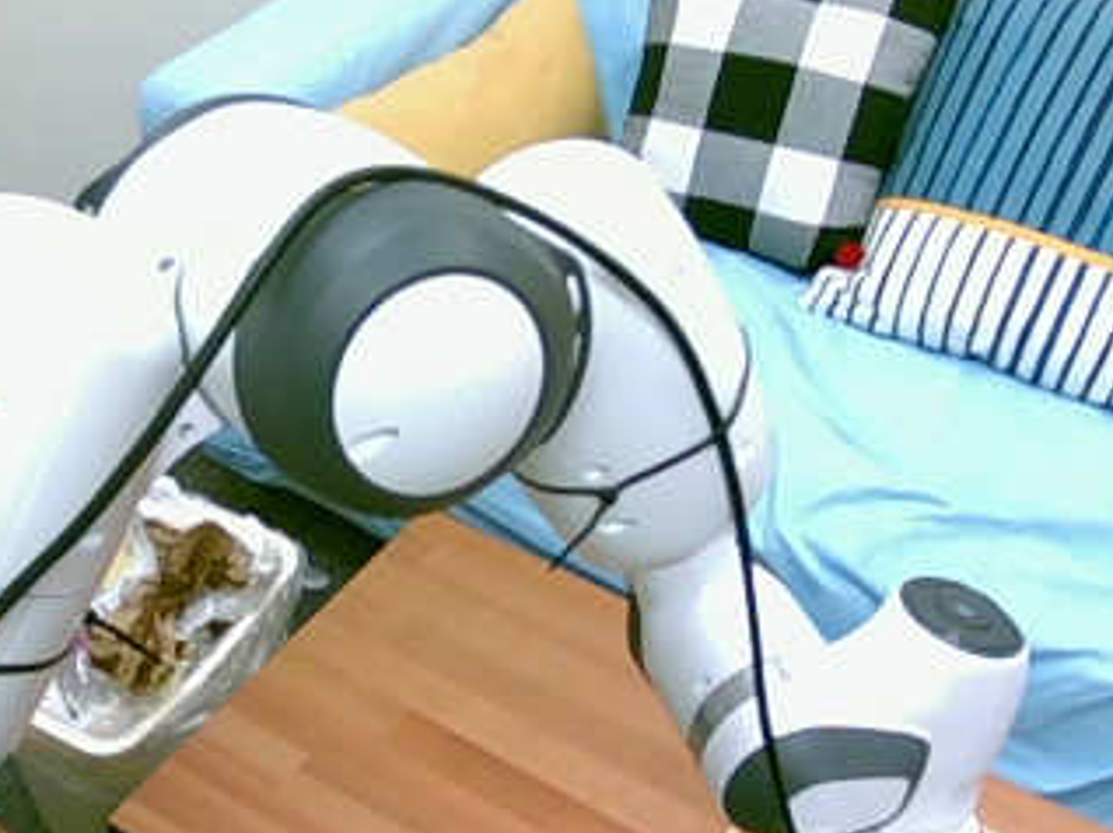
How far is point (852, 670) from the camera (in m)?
0.742
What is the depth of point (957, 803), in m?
0.797
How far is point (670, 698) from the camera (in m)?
0.803
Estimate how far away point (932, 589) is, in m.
0.759
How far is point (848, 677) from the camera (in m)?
0.740
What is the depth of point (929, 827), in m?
0.804
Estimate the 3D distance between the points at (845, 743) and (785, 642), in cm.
7.4
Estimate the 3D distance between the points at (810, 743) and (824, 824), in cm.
4.7
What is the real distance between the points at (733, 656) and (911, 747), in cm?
10.3
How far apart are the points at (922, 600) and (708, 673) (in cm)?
11.8
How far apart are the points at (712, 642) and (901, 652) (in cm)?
10.0
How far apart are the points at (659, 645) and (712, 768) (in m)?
0.076
